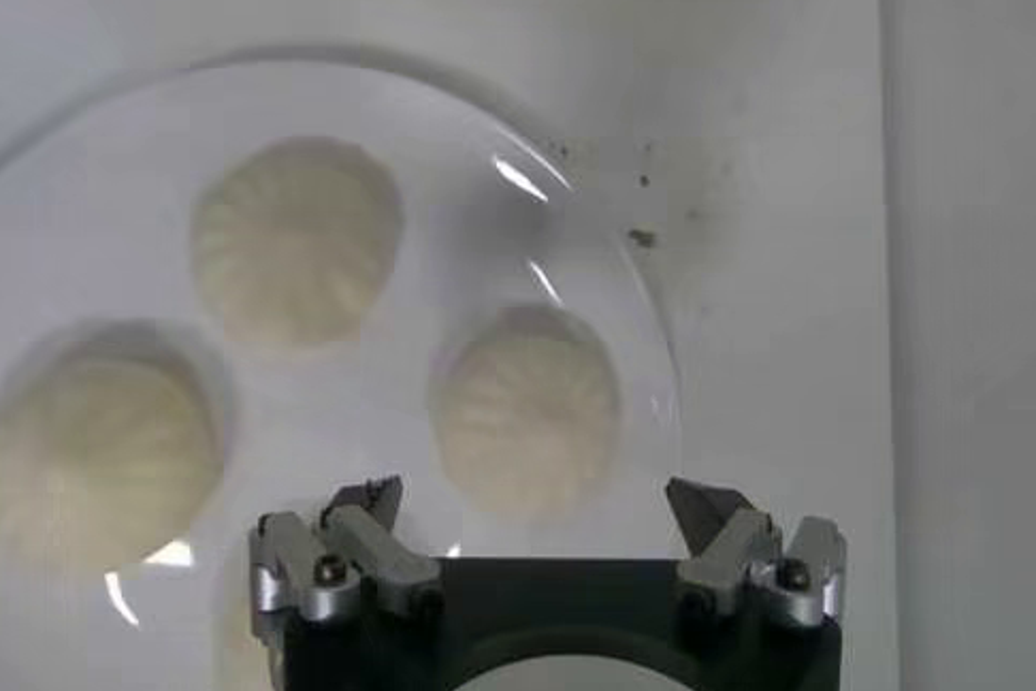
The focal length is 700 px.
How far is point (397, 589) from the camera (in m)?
0.147
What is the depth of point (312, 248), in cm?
30.0
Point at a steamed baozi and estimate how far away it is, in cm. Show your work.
Location: (525, 410)
Opposite edges: (458, 488), (602, 345)
Size in pixels = √((602 − 458)² + (488 − 345)²) = 203 px
Real size ≈ 9.3 cm
Depth = focal length × real size ÷ size in pixels = 700 × 9.3 ÷ 203 = 32.1 cm
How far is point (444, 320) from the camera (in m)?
0.315
